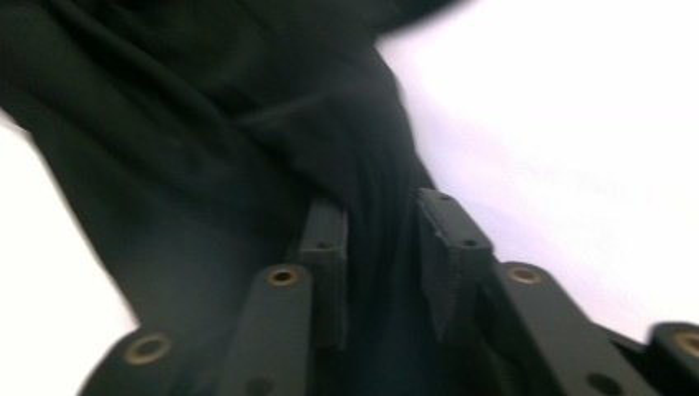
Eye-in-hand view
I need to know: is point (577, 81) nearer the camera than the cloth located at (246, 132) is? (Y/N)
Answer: N.
